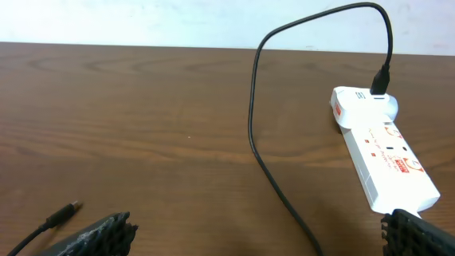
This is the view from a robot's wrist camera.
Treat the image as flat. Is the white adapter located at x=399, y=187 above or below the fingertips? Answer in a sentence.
In the image, the white adapter located at x=399, y=187 is above the fingertips.
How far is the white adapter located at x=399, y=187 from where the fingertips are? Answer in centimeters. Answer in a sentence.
Distance from the claw tips to the white adapter located at x=399, y=187 is estimated at 19.5 cm.
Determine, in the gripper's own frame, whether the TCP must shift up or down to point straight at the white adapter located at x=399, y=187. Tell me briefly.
Move down.
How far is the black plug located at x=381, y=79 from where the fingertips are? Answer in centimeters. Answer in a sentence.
Distance from the claw tips to the black plug located at x=381, y=79 is estimated at 27.5 cm.
